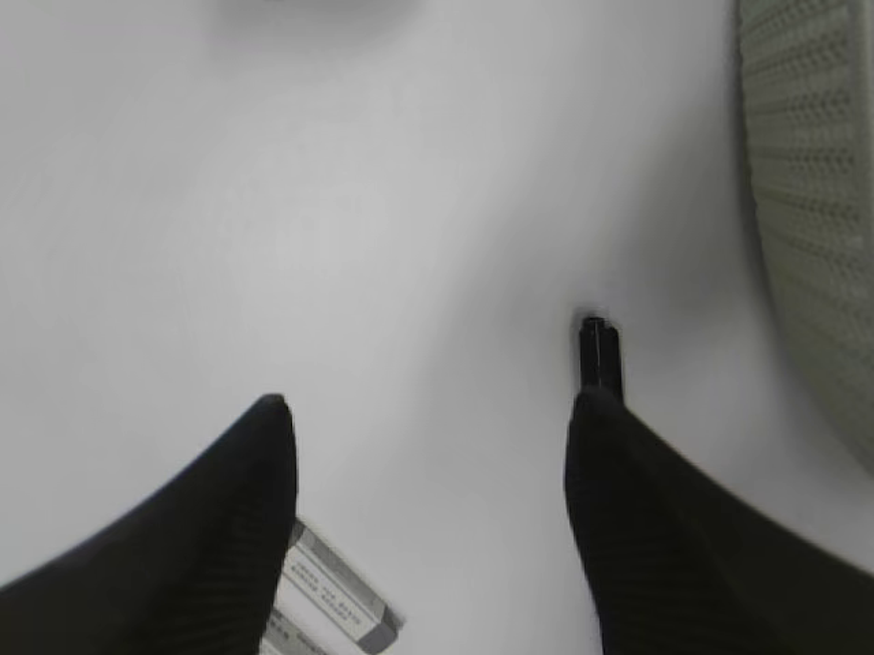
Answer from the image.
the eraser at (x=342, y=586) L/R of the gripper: left
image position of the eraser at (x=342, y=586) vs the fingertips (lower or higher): lower
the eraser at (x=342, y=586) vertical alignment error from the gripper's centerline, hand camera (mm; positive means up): -128
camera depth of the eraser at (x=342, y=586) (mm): 252
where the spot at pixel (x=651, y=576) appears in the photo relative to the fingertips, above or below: below
